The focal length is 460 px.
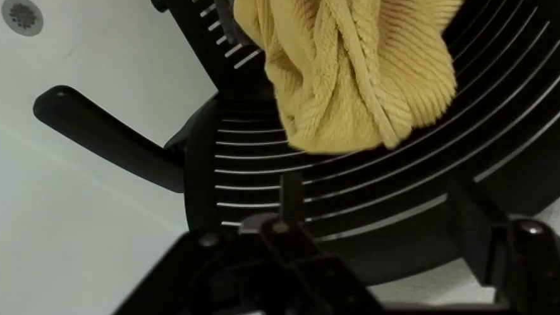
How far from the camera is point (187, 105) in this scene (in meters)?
1.45

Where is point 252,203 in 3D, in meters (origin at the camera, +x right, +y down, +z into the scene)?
(-0.032, 0.054, 0.545)

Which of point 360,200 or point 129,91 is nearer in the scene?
point 360,200

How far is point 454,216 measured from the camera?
0.17 m

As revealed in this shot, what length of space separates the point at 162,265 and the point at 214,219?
1.447 feet

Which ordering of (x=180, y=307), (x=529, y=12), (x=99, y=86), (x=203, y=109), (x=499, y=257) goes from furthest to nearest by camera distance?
(x=99, y=86) > (x=203, y=109) > (x=529, y=12) > (x=499, y=257) > (x=180, y=307)

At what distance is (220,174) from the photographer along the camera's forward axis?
0.59 metres

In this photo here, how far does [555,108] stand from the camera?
38.0 centimetres

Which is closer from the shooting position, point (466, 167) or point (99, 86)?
point (466, 167)

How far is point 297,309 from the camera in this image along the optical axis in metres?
0.10

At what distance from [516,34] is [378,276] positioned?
27.6cm

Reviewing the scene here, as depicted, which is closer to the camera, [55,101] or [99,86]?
[55,101]

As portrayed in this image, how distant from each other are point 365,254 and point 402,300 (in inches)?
5.99

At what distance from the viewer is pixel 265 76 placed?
0.79m

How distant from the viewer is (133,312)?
0.09 metres

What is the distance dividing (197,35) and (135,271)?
3.199 ft

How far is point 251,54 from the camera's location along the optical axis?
811 mm

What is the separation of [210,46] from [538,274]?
29.13 inches

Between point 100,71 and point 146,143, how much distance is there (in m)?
0.87

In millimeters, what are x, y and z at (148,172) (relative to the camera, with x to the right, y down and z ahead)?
(-168, 19, 598)

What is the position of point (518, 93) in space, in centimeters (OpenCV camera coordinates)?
(22.0, -5.9, 42.0)

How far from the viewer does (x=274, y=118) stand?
70.3 cm

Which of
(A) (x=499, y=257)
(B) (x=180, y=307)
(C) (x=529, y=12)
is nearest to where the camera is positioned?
(B) (x=180, y=307)
